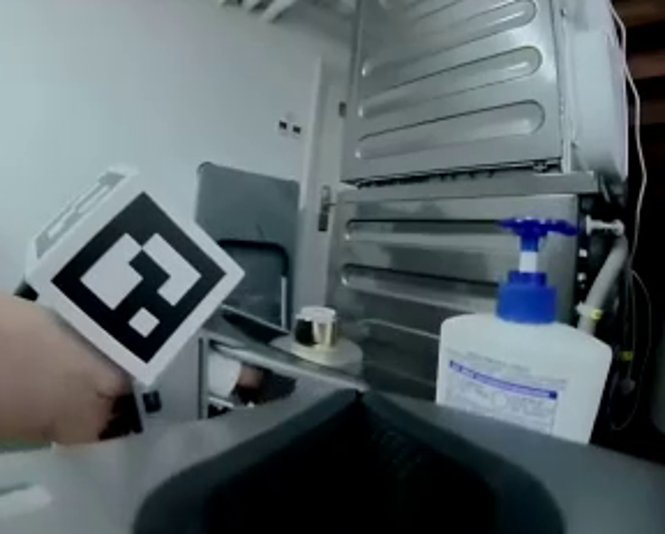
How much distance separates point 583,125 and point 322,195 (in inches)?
82.21

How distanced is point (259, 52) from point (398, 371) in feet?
7.12

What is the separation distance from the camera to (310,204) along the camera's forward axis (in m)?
2.36

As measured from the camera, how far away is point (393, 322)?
24.93 inches

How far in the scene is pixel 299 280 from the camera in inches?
92.41

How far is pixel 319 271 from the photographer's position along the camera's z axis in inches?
96.90

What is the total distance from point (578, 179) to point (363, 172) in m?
0.41

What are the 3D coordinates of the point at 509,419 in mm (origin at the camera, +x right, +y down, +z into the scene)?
(82, 75, 150)

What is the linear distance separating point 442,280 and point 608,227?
0.879 ft

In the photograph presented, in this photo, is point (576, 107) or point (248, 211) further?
point (248, 211)

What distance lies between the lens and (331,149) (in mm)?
2436

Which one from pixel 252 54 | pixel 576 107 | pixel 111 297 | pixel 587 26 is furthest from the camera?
pixel 252 54

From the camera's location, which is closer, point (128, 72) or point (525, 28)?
point (525, 28)

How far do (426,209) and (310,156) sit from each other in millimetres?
1890

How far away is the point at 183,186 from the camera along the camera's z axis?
181.1cm

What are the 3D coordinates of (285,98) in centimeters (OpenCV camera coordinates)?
(-33.0, -111.5, 215.3)

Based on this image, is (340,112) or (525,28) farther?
(340,112)

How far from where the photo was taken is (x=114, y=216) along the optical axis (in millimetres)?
118

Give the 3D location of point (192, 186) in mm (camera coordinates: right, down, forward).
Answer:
(-779, -434, 1842)

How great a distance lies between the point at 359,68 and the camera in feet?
2.31

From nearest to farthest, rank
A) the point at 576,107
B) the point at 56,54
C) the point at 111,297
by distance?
the point at 111,297, the point at 576,107, the point at 56,54

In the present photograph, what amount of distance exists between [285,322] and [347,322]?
1.44m

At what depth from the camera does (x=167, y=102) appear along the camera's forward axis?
169.2 cm
